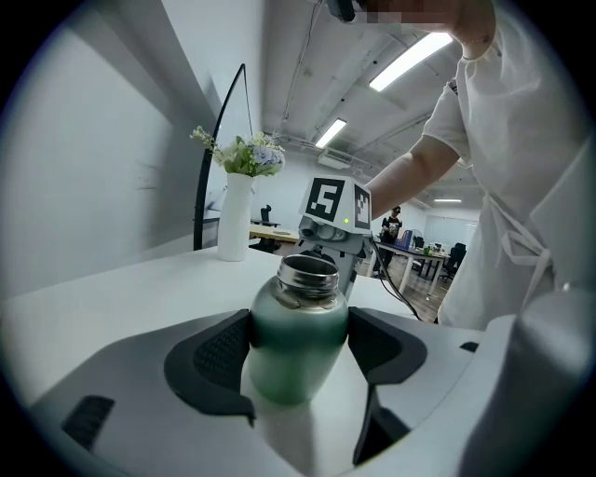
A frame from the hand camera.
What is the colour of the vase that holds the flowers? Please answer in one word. White
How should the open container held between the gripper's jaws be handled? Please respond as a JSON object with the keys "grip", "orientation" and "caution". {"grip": "Hold the body firmly and evenly from both sides.", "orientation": "Keep it upright with the opening facing upwards.", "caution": "Move it slowly, as it has no lid on and any contents could spill."}
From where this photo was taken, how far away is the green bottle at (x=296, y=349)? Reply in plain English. It's roughly 0.08 meters from the lens.
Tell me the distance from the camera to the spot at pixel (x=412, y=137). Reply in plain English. Estimated at 2.26 meters.
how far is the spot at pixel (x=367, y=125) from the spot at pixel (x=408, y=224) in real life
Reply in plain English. Estimated: 3.58 meters.
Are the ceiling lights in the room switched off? No, the ceiling lights are switched on.
